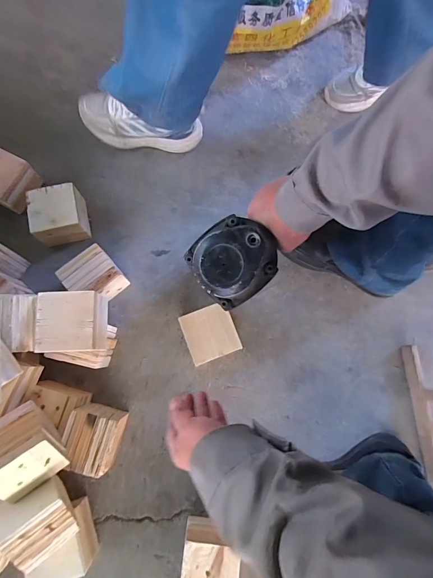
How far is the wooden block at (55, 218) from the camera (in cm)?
68.8
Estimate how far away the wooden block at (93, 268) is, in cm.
65.6
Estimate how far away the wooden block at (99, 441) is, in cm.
60.3
